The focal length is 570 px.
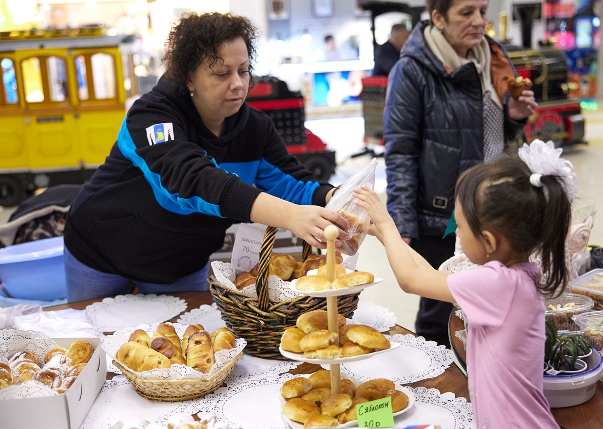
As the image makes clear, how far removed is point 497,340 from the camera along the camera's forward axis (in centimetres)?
108

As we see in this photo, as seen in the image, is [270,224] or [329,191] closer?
[270,224]

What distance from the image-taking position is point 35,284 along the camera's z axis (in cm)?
259

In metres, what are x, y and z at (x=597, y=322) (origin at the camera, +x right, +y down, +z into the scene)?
(0.74, 0.27, 1.43)

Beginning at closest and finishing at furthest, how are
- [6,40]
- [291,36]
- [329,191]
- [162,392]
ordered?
[162,392] → [329,191] → [6,40] → [291,36]

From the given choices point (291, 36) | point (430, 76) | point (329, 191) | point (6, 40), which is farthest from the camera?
point (291, 36)

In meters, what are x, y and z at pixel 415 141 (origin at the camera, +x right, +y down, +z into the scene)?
(0.48, -0.31, 2.42)

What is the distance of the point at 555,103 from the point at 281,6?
6.85 metres

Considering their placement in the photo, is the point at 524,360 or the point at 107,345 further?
the point at 107,345

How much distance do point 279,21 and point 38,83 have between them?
7.12 metres

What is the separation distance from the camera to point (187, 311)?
1917mm

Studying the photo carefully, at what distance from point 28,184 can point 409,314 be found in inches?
195

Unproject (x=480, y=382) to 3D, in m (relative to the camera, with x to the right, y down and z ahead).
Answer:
(0.35, 0.32, 1.10)

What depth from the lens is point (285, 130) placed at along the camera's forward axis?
648 centimetres

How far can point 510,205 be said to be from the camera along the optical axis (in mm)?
1082

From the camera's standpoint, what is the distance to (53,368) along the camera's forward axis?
1.32 meters

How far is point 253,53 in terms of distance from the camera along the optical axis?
6.44 feet

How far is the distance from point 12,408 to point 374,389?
2.45ft

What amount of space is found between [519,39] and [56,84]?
30.9 feet

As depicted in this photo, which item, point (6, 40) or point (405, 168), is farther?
point (6, 40)

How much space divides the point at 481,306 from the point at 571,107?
7542mm

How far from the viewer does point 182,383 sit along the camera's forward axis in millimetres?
1283

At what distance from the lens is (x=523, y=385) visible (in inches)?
42.4
